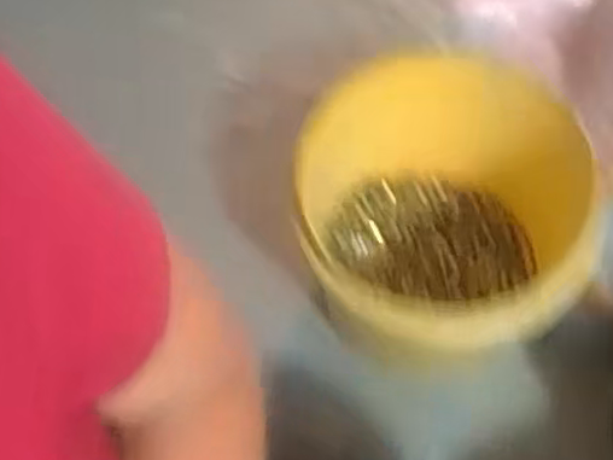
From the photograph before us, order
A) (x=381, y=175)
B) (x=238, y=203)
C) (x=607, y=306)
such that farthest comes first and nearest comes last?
(x=238, y=203)
(x=381, y=175)
(x=607, y=306)

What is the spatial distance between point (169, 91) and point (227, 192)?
0.560 feet

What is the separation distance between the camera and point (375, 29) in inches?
46.74

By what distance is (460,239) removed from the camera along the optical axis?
36.69 inches

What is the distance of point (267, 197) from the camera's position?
108.3cm

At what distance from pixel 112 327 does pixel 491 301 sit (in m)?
0.438

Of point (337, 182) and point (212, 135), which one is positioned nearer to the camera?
point (337, 182)

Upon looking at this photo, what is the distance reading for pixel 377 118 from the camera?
842mm

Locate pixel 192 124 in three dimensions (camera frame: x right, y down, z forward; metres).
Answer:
(-0.155, -0.142, 1.117)

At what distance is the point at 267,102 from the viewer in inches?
43.25

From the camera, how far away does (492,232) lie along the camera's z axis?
0.931 meters

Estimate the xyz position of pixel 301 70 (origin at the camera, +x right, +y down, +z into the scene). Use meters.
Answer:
(-0.007, -0.214, 1.107)

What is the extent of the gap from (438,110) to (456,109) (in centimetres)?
1.8

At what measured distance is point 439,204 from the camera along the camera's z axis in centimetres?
93.2

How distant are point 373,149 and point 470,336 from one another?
270mm

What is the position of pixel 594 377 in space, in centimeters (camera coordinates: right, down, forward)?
(30.0, 15.3, 82.4)

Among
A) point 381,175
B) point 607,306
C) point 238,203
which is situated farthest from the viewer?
point 238,203

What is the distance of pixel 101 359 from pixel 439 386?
61.1 cm

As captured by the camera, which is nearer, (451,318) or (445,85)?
(451,318)

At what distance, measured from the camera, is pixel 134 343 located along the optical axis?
307 millimetres

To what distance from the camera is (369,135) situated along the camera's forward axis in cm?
85.4

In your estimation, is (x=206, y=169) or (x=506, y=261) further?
(x=206, y=169)

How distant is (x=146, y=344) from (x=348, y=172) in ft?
1.969
